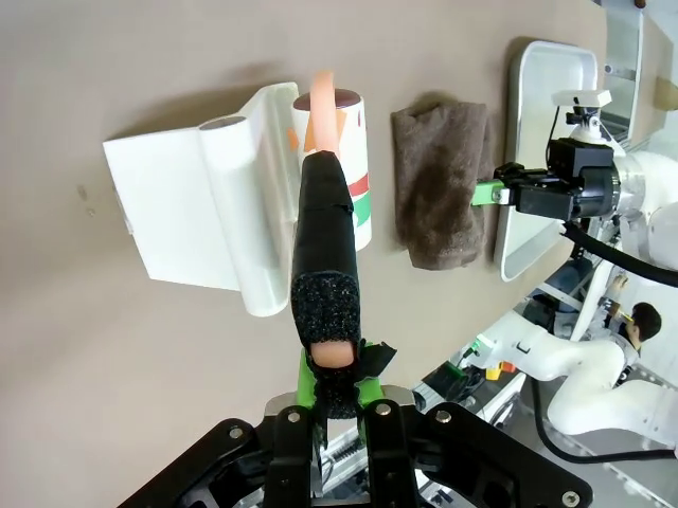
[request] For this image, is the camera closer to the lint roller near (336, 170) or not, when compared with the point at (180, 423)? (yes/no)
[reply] Yes
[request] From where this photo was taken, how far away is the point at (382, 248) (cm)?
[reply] Maybe 39.4 centimeters.
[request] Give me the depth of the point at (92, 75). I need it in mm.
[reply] That's 169 millimeters.
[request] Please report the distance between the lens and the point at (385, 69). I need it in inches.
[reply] 11.7 inches.
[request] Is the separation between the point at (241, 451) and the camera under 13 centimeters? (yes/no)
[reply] Yes
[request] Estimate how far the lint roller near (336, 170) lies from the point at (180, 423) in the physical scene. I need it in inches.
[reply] Looks like 11.7 inches.
